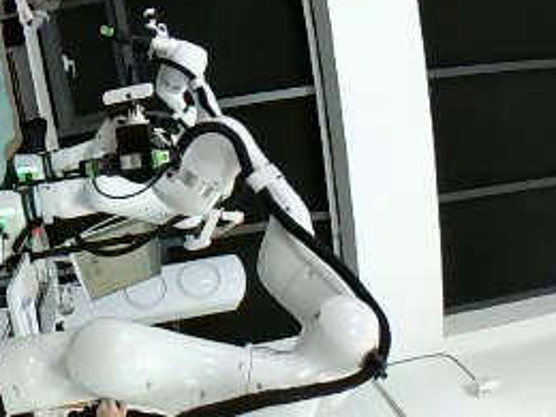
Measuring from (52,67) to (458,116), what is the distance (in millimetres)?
2871

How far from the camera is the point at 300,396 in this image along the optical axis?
3.275ft

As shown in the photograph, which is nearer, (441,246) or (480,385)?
(480,385)

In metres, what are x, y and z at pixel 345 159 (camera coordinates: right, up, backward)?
(0.464, 0.339, -5.295)

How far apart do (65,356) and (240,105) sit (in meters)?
4.43

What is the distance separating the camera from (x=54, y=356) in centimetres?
100.6

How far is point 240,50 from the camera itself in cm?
524.8

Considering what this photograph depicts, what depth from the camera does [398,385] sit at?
17.302 feet

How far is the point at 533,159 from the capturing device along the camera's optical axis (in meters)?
5.80

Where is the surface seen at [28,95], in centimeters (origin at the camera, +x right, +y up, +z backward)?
(-140.8, 67.6, -427.3)

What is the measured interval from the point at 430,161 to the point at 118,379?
464.9 cm

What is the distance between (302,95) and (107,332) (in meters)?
4.53

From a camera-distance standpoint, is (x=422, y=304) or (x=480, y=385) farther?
(x=422, y=304)

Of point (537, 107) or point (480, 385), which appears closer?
point (480, 385)

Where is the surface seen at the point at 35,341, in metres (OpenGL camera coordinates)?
(-0.334, -0.181, -1.021)

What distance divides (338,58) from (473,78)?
3.720ft

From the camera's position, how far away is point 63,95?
16.206ft

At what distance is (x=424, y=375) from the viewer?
5.39 m

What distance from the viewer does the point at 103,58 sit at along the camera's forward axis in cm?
508.2

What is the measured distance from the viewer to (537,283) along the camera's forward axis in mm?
6067

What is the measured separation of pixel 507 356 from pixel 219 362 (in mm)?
4866
